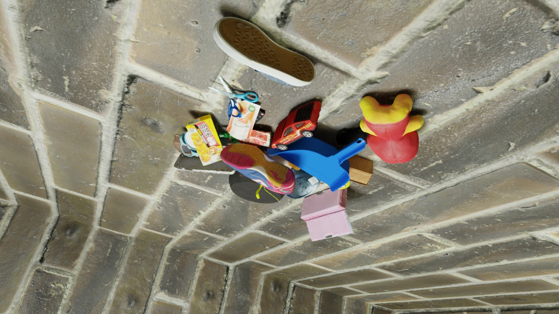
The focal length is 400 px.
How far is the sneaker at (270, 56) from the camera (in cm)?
83.8
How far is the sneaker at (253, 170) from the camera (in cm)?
117.1
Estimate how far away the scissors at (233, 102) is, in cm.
101.7
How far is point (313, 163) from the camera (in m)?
1.065
